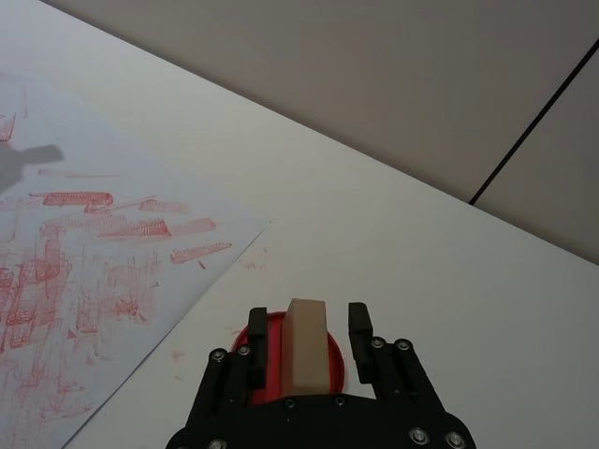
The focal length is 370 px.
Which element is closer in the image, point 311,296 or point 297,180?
point 311,296

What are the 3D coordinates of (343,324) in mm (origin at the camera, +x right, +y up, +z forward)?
(32, -67, 248)

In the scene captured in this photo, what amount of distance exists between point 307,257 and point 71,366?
162 mm

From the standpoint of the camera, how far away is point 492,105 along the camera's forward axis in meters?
0.307

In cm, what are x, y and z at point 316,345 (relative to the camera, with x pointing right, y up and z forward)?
(0.9, -5.3, 16.2)

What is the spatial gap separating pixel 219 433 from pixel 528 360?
0.815 ft

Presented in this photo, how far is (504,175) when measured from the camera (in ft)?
1.114

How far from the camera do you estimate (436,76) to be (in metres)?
0.314

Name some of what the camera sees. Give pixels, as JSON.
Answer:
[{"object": "stamp", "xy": [306, 345]}]

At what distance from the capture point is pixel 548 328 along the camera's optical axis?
0.283 meters

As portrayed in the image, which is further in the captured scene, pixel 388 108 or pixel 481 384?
pixel 388 108

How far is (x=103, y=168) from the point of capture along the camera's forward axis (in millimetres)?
292

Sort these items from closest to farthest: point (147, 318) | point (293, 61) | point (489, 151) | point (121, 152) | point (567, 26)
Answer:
point (147, 318)
point (567, 26)
point (121, 152)
point (489, 151)
point (293, 61)

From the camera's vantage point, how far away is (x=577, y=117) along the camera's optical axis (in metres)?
0.284

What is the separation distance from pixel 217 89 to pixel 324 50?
0.417ft

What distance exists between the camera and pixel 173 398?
0.193 meters

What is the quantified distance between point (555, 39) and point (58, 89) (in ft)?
1.376

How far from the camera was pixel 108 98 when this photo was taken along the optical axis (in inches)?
13.90
